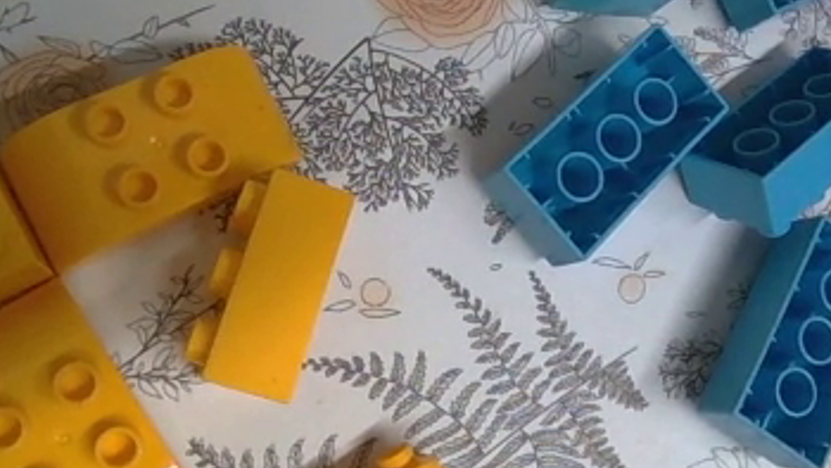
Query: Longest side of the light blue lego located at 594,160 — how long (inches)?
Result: 3 inches
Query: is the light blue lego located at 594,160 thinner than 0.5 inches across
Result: nope
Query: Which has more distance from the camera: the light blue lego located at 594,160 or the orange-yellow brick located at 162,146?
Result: the light blue lego
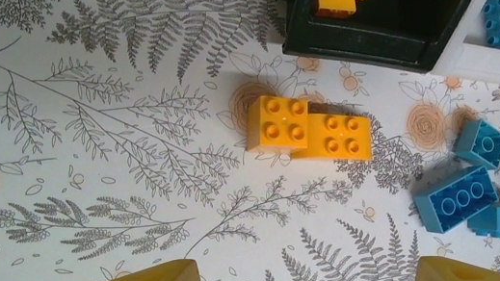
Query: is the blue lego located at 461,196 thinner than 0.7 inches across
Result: nope
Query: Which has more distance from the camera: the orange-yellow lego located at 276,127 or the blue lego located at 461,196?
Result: the blue lego
